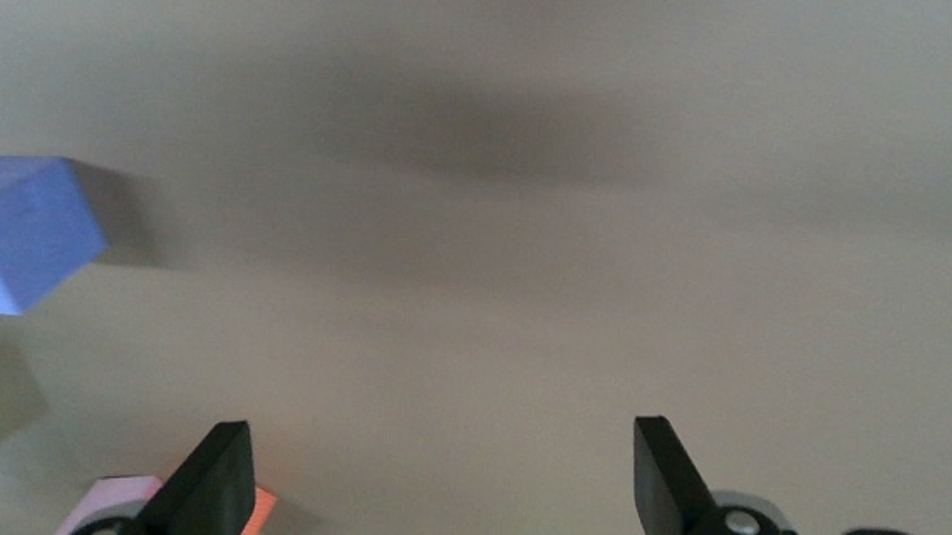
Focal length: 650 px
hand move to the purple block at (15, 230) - 228 millimeters to the left, 20 millimeters up, 168 millimeters forward
